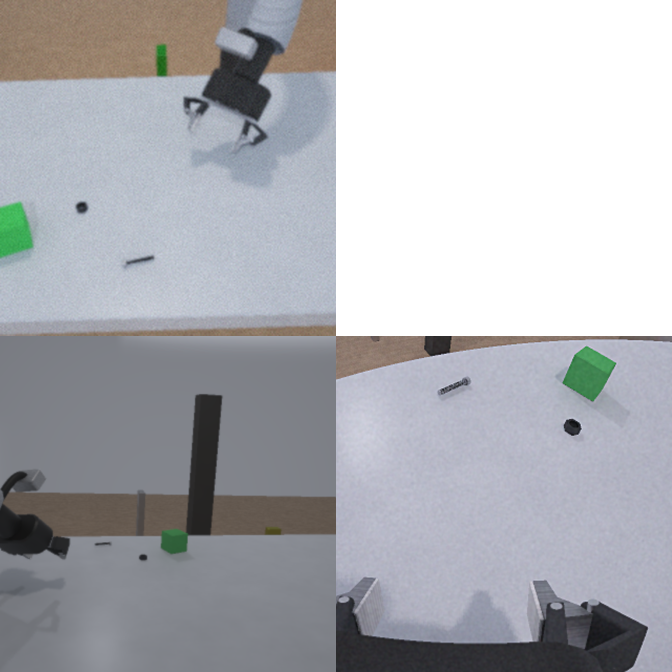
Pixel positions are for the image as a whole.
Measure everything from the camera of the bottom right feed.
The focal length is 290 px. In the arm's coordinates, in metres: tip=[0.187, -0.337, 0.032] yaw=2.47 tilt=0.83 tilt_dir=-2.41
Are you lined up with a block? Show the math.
Block: at (588, 373)
Going straight down, the gripper lands at: (446, 614)
Offset right in the image ≈ 0.147 m
Offset up in the image ≈ 0.255 m
Image right, in the arm's axes = (cos(yaw), sin(yaw)) = (cos(2.47), sin(2.47)) = (-0.783, 0.622)
Image up, in the arm's axes = (-sin(yaw), cos(yaw)) = (-0.622, -0.783)
Move = offset right × image right + offset up × image up = 0.147 × (-0.783, 0.622) + 0.255 × (-0.622, -0.783) = (-0.274, -0.108) m
Target = tip + move = (0.187, -0.337) + (-0.274, -0.108) = (-0.087, -0.445) m
Length of the move = √((-0.274)² + (-0.108)²) = 0.295 m
Lined up (within 0.02 m)? 0.295 ≥ 0.02, so no
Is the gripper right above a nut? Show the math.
Nut: at (572, 424)
Going straight down, the gripper lands at: (446, 614)
Offset right in the image ≈ 0.120 m
Offset up in the image ≈ 0.188 m
Image right, in the arm's axes = (cos(yaw), sin(yaw)) = (cos(2.47), sin(2.47)) = (-0.783, 0.622)
Image up, in the arm's axes = (-sin(yaw), cos(yaw)) = (-0.622, -0.783)
Move = offset right × image right + offset up × image up = 0.120 × (-0.783, 0.622) + 0.188 × (-0.622, -0.783) = (-0.211, -0.073) m
Target = tip + move = (0.187, -0.337) + (-0.211, -0.073) = (-0.024, -0.410) m
Length of the move = √((-0.211)² + (-0.073)²) = 0.223 m
Lined up (within 0.02 m)? 0.223 ≥ 0.02, so no
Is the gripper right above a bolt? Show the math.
Bolt: at (452, 387)
Going straight down, the gripper lands at: (446, 614)
Offset right in the image ≈ -0.009 m, after correcting for the viewing angle (in raw pixels, the point is right of the landing spot)
Offset up in the image ≈ 0.216 m
Image right, in the arm's axes = (cos(yaw), sin(yaw)) = (cos(2.47), sin(2.47)) = (-0.783, 0.622)
Image up, in the arm's axes = (-sin(yaw), cos(yaw)) = (-0.622, -0.783)
Move = offset right × image right + offset up × image up = -0.009 × (-0.783, 0.622) + 0.216 × (-0.622, -0.783) = (-0.127, -0.175) m
Target = tip + move = (0.187, -0.337) + (-0.127, -0.175) = (0.060, -0.512) m
Length of the move = √((-0.127)² + (-0.175)²) = 0.216 m
Lined up (within 0.02 m)? 0.216 ≥ 0.02, so no
